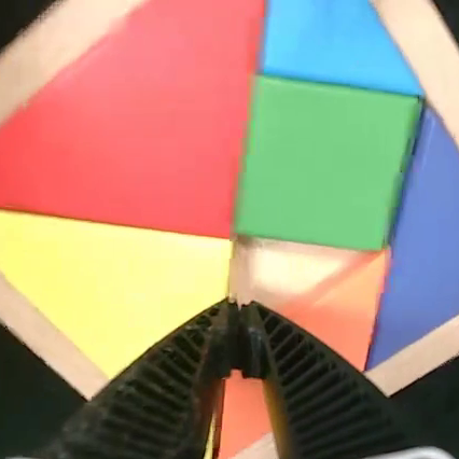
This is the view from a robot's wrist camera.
Query: the depth at the green square in inches? Number only.
Result: 4.5
Query: Not the length, the width: how wide is the green square in inches? Number only.
Result: 1.4
